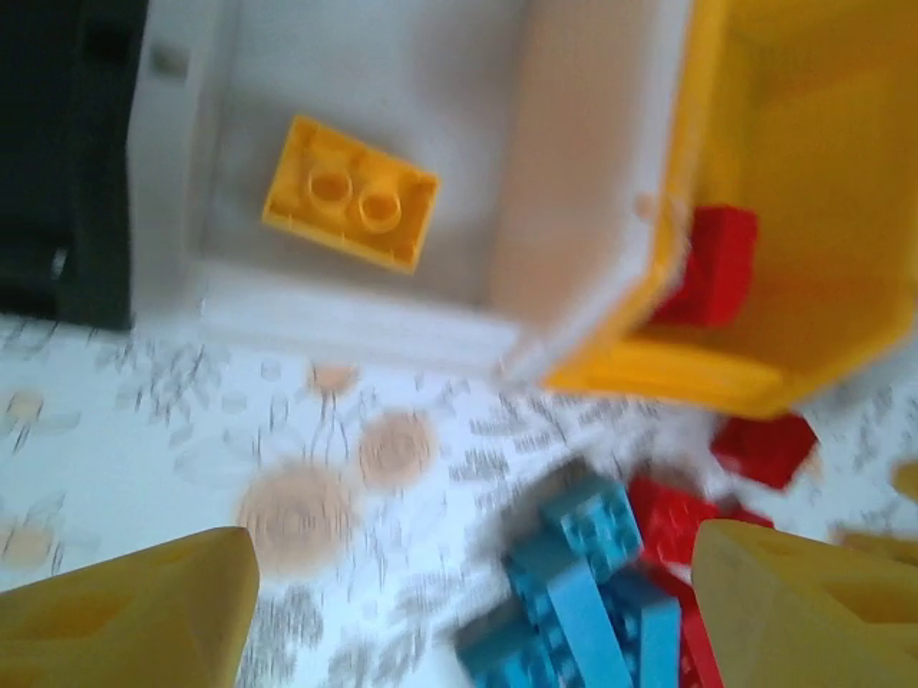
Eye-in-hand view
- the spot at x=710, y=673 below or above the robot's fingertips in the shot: Below
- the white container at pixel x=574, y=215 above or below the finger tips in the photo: Above
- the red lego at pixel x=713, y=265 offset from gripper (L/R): Right by 94 millimeters
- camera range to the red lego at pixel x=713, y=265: 215 millimeters
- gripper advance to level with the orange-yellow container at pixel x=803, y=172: 170 millimeters
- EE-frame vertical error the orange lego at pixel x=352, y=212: Up by 33 millimeters
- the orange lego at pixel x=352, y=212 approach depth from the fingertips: 105 millimeters
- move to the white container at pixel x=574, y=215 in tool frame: Right by 30 millimeters, up by 34 millimeters and forward by 94 millimeters
